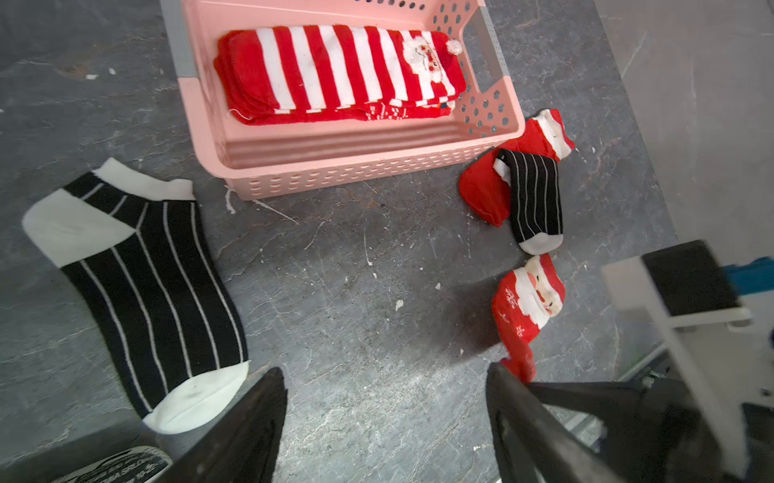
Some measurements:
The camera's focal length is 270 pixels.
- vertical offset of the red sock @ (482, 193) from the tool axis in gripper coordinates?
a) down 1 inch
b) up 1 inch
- a
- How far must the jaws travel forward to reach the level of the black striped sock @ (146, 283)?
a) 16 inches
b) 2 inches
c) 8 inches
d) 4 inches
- d
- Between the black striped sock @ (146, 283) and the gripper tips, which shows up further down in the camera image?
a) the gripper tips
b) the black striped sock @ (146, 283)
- a
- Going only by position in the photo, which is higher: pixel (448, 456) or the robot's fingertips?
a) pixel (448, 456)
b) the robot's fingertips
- b
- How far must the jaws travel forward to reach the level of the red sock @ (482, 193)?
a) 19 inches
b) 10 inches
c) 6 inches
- b
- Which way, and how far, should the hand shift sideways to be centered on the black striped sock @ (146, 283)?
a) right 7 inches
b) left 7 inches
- b
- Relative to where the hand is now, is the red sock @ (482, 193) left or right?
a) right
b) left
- a
